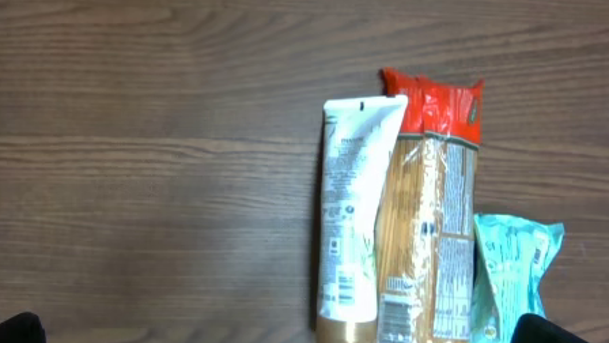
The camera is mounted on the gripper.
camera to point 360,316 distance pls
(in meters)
0.339
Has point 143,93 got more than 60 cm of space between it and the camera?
no
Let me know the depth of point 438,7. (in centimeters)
44.4
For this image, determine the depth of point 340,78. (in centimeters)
41.6
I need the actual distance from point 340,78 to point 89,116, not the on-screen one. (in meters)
0.229
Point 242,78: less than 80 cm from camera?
yes
